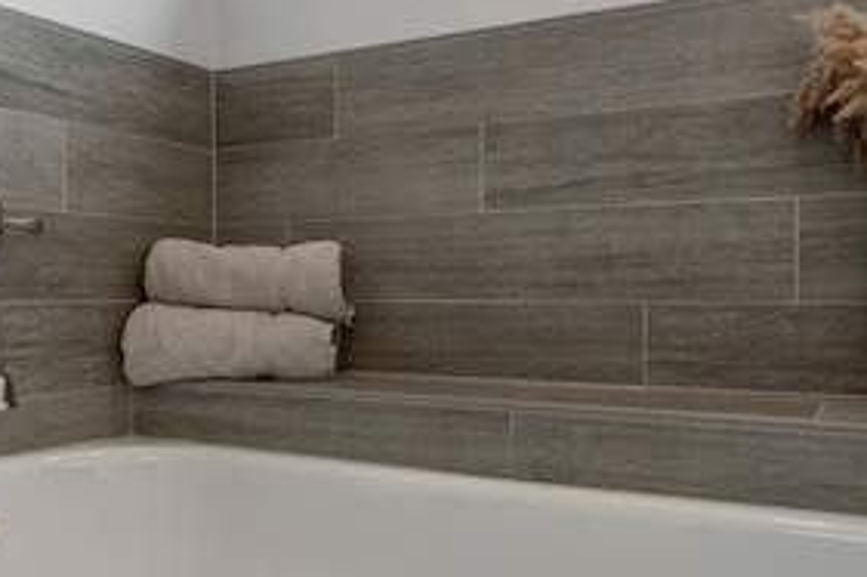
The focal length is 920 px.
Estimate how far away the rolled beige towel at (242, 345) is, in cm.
158.1
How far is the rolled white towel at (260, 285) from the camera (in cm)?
162.2
